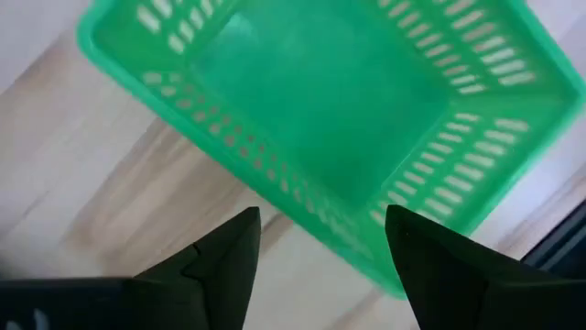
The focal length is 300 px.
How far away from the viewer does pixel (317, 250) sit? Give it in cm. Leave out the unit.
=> 17.9
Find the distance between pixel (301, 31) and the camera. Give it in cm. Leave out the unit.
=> 14.7
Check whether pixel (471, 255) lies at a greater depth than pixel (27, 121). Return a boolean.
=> False
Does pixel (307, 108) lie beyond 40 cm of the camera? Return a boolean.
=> False
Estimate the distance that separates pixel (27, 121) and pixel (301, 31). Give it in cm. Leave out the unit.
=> 14.2
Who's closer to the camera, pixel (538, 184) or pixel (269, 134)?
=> pixel (269, 134)
